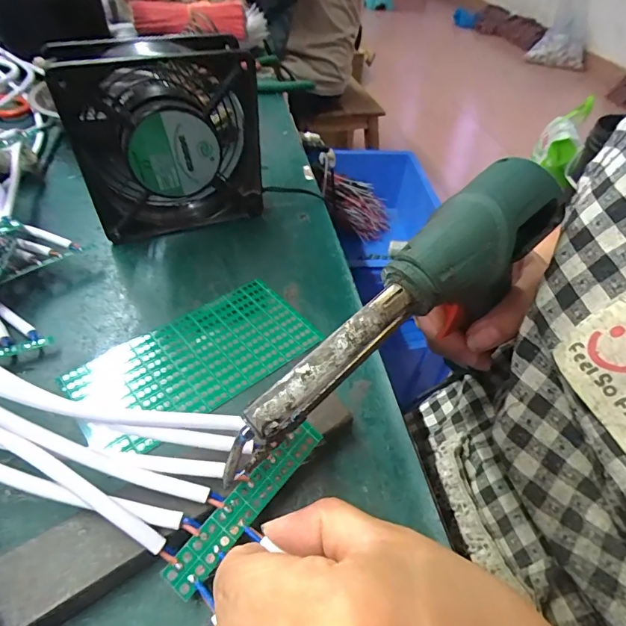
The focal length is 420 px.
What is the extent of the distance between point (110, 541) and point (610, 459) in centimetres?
19.4

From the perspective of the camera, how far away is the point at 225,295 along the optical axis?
0.916 feet

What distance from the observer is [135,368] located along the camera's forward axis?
9.27 inches

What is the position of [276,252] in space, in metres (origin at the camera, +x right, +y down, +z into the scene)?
(-0.028, -0.046, 0.318)

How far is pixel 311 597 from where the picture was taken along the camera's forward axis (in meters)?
0.106

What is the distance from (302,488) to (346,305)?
0.406 feet

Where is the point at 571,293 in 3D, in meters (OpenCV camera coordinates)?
(0.112, -0.008, 0.183)

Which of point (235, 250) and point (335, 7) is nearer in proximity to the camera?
point (235, 250)

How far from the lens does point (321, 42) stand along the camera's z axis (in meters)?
1.110

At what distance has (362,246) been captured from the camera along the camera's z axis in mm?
1178

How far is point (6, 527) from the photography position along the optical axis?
0.177 m

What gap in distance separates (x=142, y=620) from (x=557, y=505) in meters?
0.184

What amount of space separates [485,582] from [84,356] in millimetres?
221

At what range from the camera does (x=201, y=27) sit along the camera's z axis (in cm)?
55.9

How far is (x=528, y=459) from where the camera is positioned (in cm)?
20.3

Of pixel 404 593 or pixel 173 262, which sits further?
pixel 173 262

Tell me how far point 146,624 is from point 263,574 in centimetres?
7.6

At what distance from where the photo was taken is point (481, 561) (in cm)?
23.2

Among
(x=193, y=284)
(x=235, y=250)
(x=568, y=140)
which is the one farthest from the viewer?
(x=568, y=140)

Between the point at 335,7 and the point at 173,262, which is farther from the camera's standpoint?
the point at 335,7

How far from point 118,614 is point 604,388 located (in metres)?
0.204

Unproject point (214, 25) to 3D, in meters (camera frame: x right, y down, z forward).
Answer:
(-0.128, -0.371, 0.548)

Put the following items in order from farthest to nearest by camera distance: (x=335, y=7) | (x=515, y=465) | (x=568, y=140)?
(x=568, y=140) → (x=335, y=7) → (x=515, y=465)
